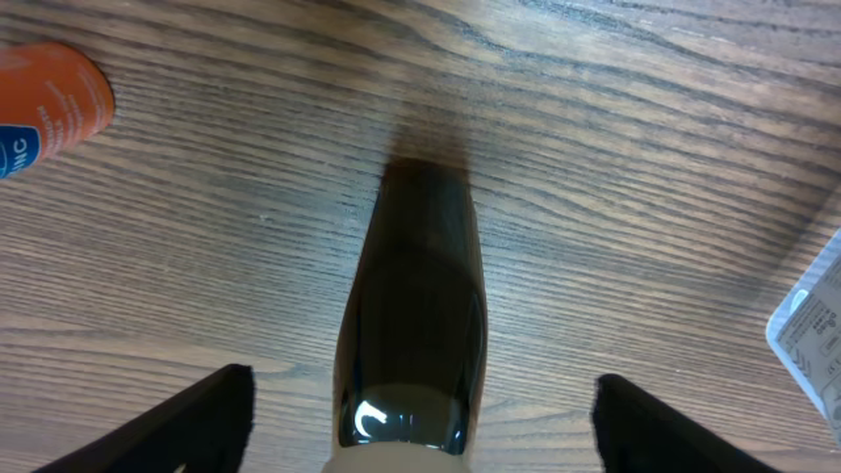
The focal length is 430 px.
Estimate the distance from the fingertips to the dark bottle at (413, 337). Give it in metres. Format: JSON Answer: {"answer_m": 0.018}
